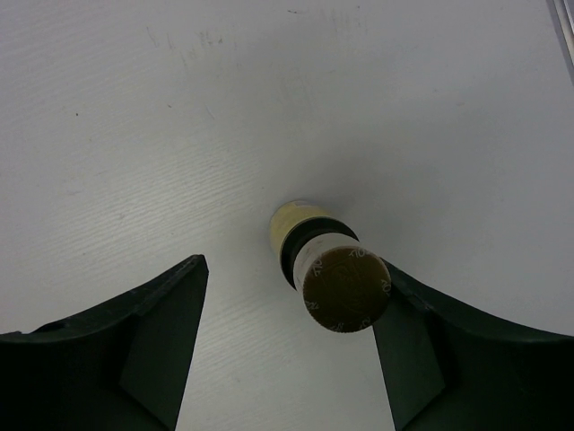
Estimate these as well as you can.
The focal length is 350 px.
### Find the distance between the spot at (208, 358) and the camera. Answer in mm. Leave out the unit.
258

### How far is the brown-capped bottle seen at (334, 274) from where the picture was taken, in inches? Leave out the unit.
4.3

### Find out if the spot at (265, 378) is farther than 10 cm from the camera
Yes.

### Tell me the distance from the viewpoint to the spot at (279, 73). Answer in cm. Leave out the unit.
24.8

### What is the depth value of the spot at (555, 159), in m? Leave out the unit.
0.264

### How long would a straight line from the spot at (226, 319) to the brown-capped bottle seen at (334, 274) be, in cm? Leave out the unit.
16.9

